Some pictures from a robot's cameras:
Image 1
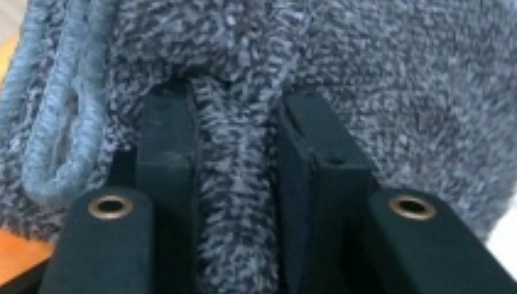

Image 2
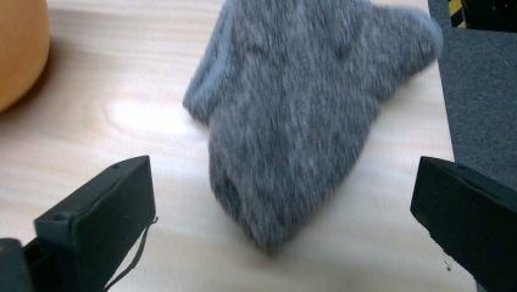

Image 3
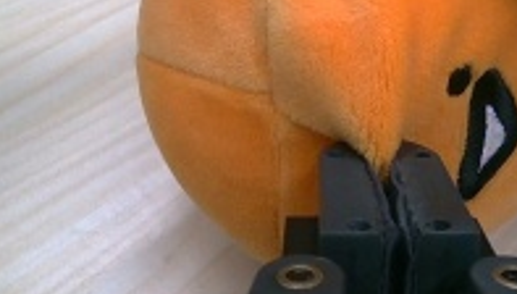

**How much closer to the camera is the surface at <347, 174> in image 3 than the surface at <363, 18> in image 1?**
2.2 cm.

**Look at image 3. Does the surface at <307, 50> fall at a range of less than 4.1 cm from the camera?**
No.

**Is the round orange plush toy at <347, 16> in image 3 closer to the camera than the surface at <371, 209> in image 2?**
Yes.

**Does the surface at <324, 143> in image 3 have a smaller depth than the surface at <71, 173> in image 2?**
Yes.

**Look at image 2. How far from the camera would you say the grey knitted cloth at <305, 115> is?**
11.5 cm.

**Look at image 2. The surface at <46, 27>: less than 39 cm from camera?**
Yes.

